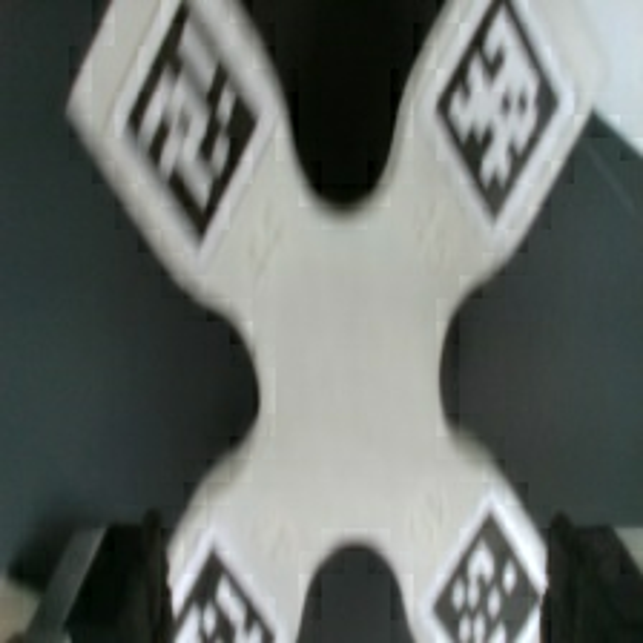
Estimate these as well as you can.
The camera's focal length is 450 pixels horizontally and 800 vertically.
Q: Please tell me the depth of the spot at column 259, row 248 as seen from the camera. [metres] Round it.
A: 0.09 metres
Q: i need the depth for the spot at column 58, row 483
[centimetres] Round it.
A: 14 centimetres
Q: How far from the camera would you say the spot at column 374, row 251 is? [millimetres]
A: 96 millimetres
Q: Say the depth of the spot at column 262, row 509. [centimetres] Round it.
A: 10 centimetres
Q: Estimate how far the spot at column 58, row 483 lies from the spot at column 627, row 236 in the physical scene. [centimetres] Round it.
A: 18 centimetres
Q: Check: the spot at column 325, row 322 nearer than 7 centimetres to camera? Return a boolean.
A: false
